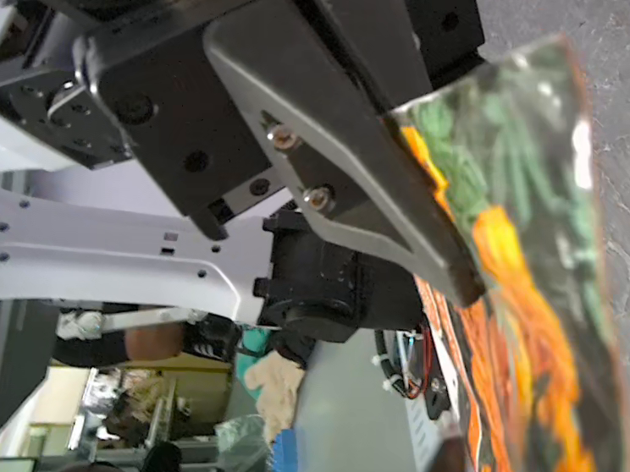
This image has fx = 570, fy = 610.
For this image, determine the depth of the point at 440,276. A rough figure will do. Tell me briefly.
About 106 millimetres.
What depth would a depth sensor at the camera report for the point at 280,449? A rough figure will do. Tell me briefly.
It's about 917 millimetres away.
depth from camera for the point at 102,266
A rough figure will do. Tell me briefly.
Roughly 445 millimetres.
